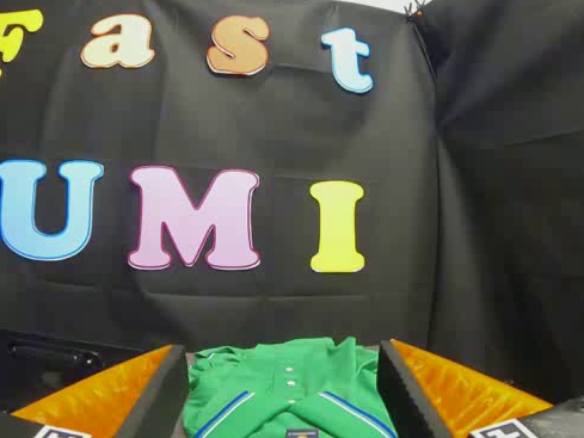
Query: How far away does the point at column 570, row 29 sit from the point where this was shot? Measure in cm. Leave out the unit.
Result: 60.4
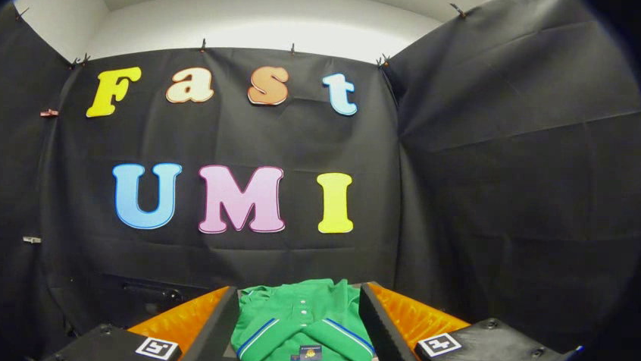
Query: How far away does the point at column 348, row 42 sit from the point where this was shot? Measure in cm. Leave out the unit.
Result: 142.1
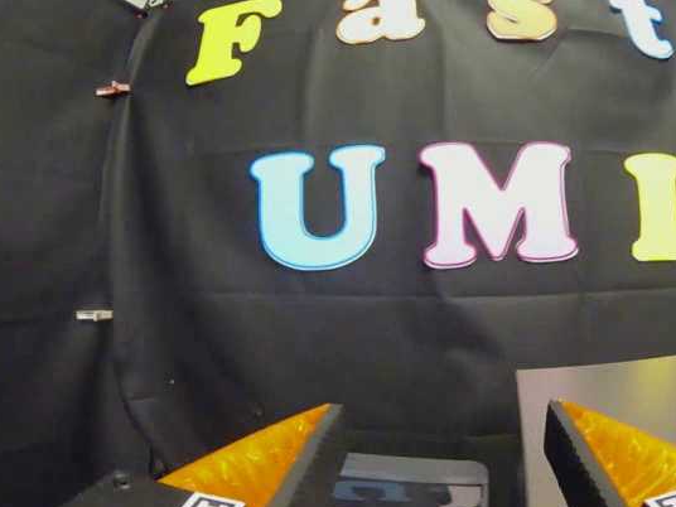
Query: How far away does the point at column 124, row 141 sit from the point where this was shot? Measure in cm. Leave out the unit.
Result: 110.6
